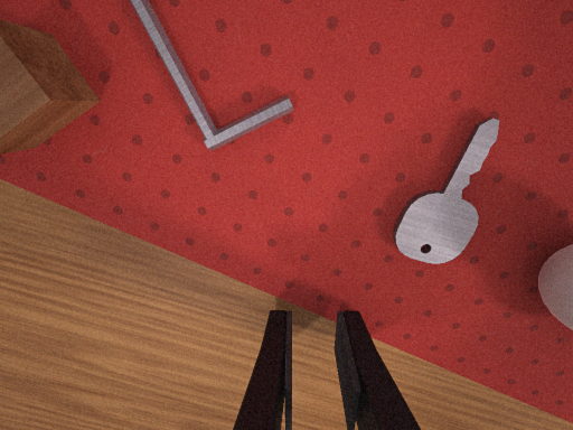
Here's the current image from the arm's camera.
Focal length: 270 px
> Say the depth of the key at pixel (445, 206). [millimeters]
It's roughly 96 millimeters from the lens.
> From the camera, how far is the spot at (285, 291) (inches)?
The camera is 4.6 inches from the spot at (285, 291).
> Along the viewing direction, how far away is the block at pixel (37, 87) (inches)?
2.8 inches or so.
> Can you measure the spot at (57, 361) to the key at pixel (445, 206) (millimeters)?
Looks like 198 millimeters.
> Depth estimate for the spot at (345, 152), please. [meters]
The camera is 0.094 meters from the spot at (345, 152).
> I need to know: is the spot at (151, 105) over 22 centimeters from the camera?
No.
